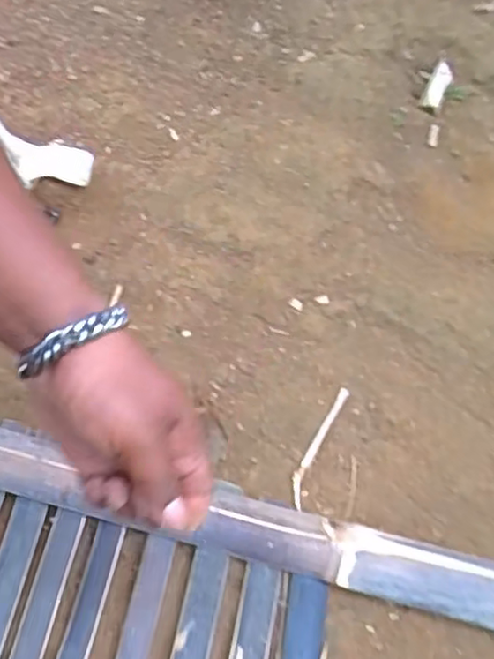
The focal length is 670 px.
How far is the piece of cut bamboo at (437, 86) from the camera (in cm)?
80.9
